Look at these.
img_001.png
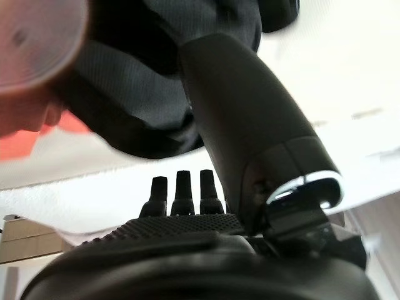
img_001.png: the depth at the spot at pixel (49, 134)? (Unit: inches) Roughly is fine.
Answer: 10 in or so.
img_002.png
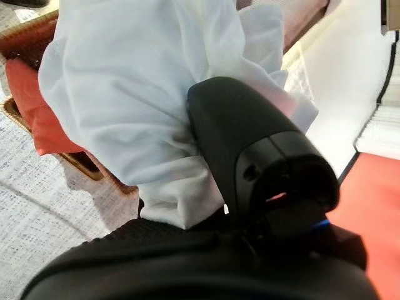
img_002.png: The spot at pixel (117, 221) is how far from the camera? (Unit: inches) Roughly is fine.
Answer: I'd say 29 in.
